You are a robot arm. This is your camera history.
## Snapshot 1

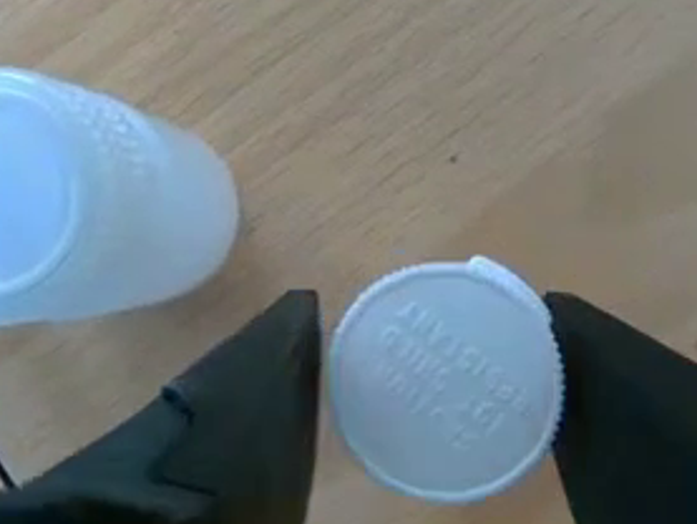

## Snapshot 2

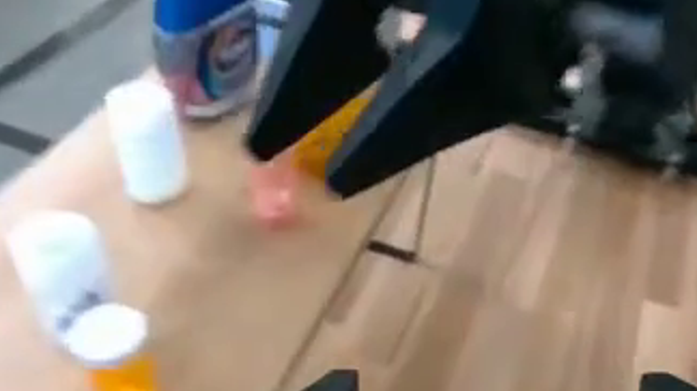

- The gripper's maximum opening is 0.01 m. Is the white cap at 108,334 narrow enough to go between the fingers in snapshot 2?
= Nope.
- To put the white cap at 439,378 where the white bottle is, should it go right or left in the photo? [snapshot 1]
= left
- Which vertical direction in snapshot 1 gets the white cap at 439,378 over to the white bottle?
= up
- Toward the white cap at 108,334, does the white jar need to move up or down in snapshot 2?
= down
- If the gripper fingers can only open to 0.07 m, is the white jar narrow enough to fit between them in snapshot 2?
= Yep.
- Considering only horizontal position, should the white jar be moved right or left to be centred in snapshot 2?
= right
